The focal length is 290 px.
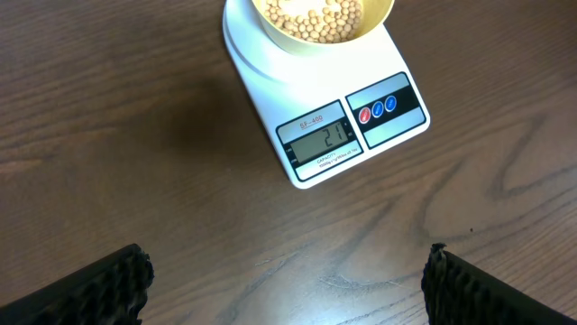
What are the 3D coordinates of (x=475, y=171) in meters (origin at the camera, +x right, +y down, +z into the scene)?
(0.190, 0.009, 0.299)

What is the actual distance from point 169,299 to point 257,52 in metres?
0.231

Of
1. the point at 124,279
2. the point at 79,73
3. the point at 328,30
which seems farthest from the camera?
the point at 79,73

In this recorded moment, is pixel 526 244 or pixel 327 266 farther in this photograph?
pixel 526 244

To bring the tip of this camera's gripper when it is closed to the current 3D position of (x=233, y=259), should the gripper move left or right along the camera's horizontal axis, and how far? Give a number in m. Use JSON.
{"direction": "left", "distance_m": 0.051}

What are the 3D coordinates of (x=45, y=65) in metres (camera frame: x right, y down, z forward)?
(-0.238, -0.094, 0.280)

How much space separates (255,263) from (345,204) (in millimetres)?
100

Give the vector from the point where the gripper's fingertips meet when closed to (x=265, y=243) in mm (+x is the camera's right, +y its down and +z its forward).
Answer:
(-22, 40, 174)

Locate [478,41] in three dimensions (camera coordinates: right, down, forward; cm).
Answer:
(21.0, -13.5, 32.4)

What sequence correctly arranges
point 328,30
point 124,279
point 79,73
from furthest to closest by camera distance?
1. point 79,73
2. point 328,30
3. point 124,279

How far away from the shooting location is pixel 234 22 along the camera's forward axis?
0.861 feet

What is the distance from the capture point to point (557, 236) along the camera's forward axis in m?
0.295

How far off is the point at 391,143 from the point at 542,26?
0.245 meters

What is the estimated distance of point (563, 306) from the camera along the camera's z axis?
0.931 ft

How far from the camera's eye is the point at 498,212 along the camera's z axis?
0.963 ft

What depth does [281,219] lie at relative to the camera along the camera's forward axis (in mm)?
274

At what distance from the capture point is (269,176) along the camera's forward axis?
0.280 meters

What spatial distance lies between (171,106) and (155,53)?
0.191ft

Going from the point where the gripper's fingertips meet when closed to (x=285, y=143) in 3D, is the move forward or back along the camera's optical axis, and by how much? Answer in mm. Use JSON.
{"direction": "forward", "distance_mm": 170}

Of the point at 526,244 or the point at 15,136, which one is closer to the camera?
the point at 15,136

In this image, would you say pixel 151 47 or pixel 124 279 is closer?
pixel 124 279

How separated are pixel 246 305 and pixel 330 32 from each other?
25.3 cm

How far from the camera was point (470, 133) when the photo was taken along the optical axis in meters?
0.305

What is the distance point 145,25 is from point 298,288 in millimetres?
299

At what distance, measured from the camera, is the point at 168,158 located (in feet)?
0.903

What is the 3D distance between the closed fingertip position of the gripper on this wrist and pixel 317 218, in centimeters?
18.5

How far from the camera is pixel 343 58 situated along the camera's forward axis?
0.911 feet
